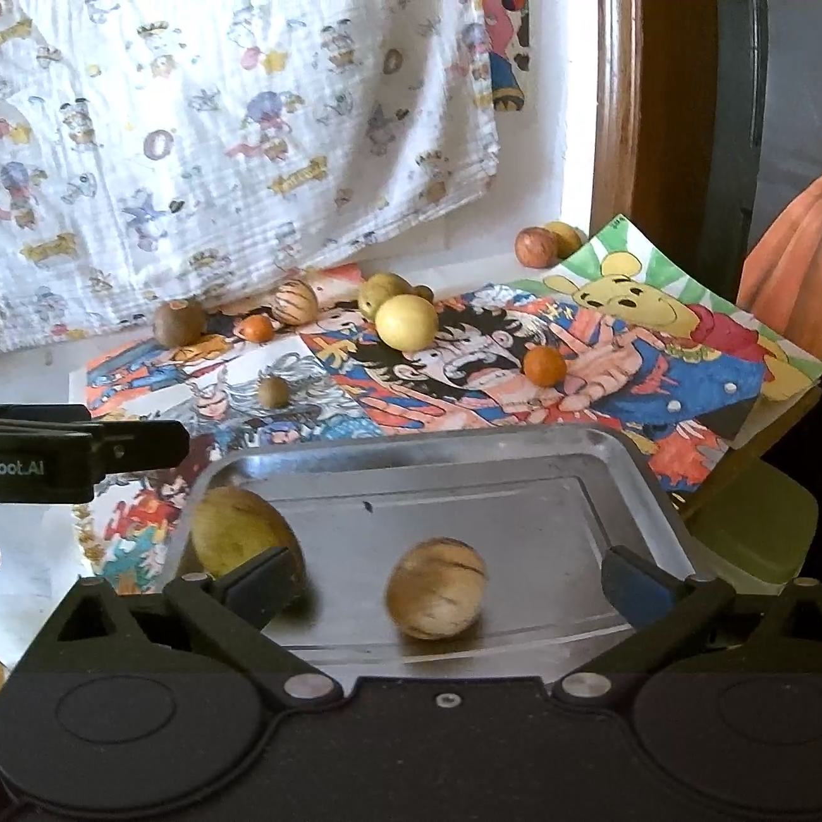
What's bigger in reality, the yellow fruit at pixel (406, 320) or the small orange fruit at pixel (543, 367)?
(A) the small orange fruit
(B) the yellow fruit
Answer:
B
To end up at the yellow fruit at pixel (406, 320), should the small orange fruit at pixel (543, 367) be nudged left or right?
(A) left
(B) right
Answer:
A
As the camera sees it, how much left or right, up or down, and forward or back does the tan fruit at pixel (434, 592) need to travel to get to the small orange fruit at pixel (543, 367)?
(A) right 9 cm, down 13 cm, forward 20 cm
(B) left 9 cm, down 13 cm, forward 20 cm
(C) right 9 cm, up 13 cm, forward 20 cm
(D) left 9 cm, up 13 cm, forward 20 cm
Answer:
C
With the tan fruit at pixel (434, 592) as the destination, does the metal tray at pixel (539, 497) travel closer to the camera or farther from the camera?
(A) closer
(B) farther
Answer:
A
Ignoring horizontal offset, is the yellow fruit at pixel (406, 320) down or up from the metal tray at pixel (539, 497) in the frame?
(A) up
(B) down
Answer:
A
